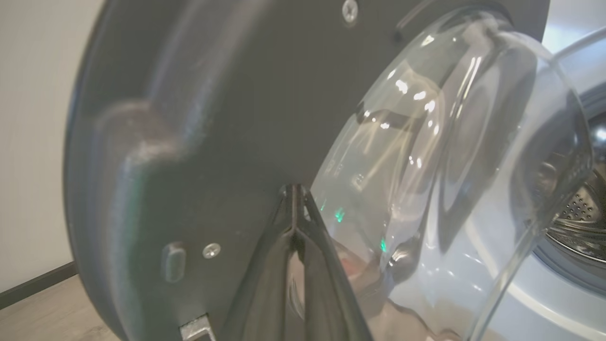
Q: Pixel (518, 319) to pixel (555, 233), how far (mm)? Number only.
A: 178
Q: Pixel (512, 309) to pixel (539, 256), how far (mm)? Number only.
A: 120
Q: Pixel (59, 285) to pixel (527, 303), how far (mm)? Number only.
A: 1068
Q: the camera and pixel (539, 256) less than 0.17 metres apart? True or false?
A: false
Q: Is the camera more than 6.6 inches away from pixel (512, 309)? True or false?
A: true
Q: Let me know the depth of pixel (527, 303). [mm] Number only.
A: 384
